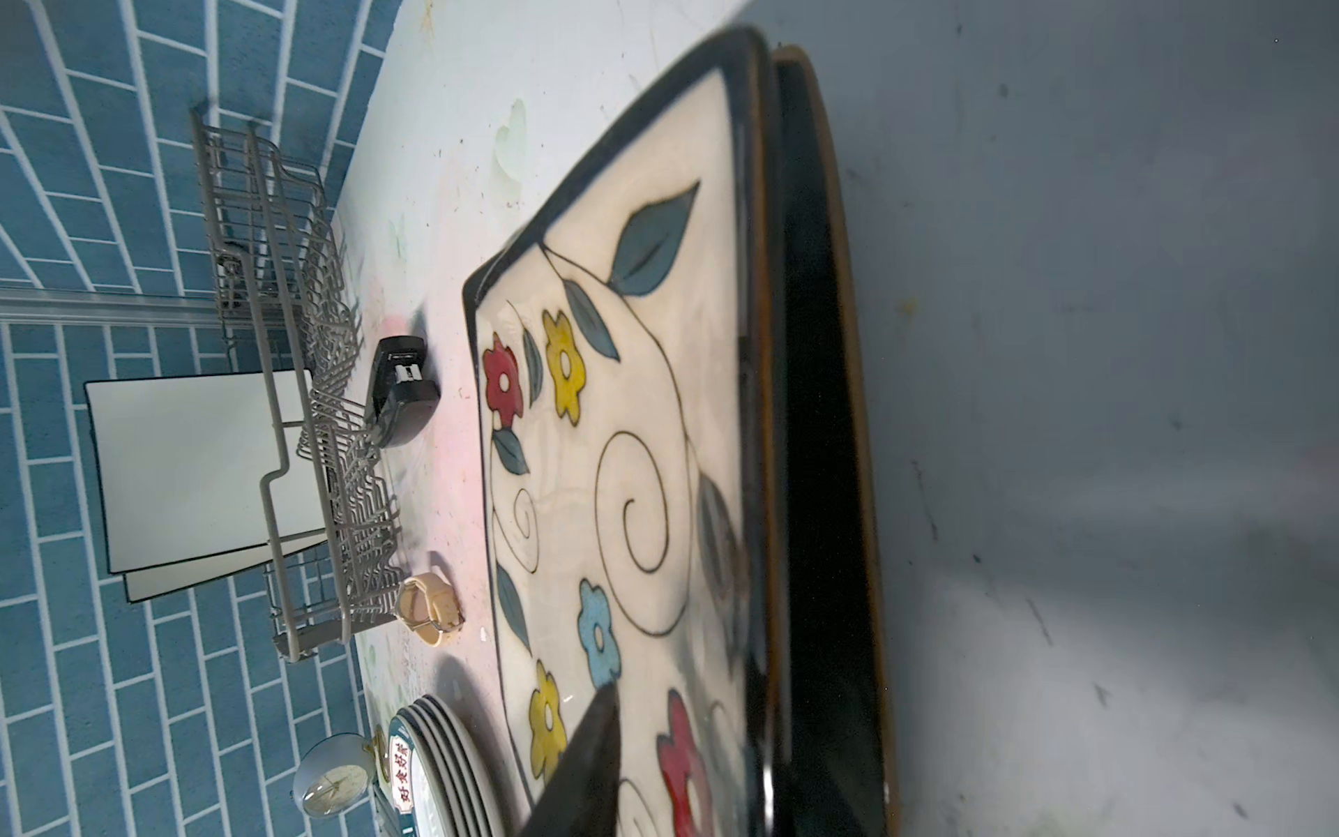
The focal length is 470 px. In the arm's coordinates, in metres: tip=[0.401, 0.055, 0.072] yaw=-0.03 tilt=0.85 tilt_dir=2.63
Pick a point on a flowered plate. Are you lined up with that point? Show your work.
Flowered plate: at (621, 312)
Spot straight below the gripper: (678, 702)
Error right in the picture ≈ -0.022 m
Error up in the picture ≈ 0.074 m
Picture right, in the arm's axes = (cos(yaw), sin(yaw)) = (cos(-0.03), sin(-0.03)) = (1.000, -0.030)
Picture up, in the arm's axes = (-sin(yaw), cos(yaw)) = (0.030, 1.000)
Move = error right · picture right + error up · picture up = -0.022 · (1.000, -0.030) + 0.074 · (0.030, 1.000) = (-0.020, 0.075) m
Target = tip + move = (0.401, 0.055) + (-0.020, 0.075) = (0.381, 0.130) m
Distance to move = √((-0.020)² + 0.075²) = 0.078 m
Lined up (within 0.02 m)? 0.078 ≥ 0.02, so no
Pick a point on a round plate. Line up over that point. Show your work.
Round plate: at (453, 722)
Spot straight below the gripper: (678, 702)
Error right in the picture ≈ -0.276 m
Error up in the picture ≈ -0.170 m
Picture right, in the arm's axes = (cos(yaw), sin(yaw)) = (cos(-0.03), sin(-0.03)) = (1.000, -0.030)
Picture up, in the arm's axes = (-sin(yaw), cos(yaw)) = (0.030, 1.000)
Move = error right · picture right + error up · picture up = -0.276 · (1.000, -0.030) + (-0.170) · (0.030, 1.000) = (-0.281, -0.162) m
Target = tip + move = (0.401, 0.055) + (-0.281, -0.162) = (0.120, -0.107) m
Distance to move = √((-0.281)² + (-0.162)²) = 0.324 m
Lined up already (within 0.02 m)? 0.324 ≥ 0.02, so no
